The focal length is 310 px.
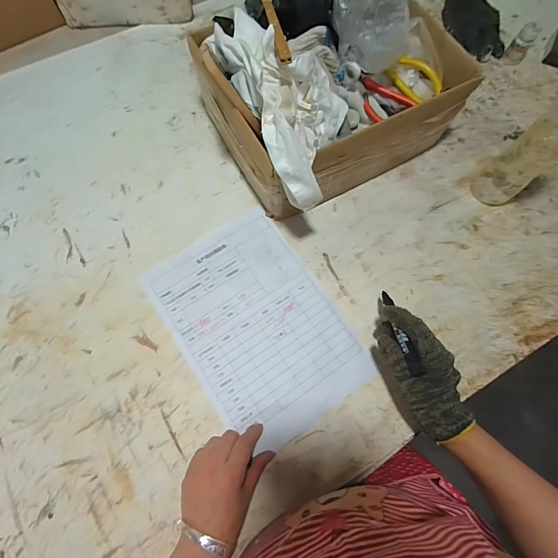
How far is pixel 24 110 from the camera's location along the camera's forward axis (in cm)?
52.4

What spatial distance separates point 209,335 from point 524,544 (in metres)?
0.391

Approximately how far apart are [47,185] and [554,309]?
77.9 centimetres

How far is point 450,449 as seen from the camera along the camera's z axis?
0.343 meters

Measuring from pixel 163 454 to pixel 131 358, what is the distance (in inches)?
5.01

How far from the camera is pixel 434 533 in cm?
23.8

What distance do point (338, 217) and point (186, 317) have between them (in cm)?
27.0

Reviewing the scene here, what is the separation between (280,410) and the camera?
400 mm

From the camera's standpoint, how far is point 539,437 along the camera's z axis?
1333 mm

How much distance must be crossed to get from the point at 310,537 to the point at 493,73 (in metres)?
0.809

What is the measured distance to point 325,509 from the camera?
305 millimetres

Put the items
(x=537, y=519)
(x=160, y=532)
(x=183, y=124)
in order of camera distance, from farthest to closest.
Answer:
(x=183, y=124) > (x=160, y=532) > (x=537, y=519)

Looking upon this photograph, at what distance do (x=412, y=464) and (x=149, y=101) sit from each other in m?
0.718

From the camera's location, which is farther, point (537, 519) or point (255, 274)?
point (255, 274)

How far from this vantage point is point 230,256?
45.7cm

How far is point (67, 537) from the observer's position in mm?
359

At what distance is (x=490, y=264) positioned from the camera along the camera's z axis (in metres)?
0.464

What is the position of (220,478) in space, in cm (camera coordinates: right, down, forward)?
(-6.0, 20.5, 32.1)

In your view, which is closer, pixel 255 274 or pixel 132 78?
pixel 255 274

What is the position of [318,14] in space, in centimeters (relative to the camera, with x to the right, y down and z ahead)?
(4.8, -32.3, 38.3)

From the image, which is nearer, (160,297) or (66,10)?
(160,297)

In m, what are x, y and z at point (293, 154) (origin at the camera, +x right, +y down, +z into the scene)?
(0.016, -0.136, 0.342)

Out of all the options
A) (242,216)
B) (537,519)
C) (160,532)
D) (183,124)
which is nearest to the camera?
(537,519)
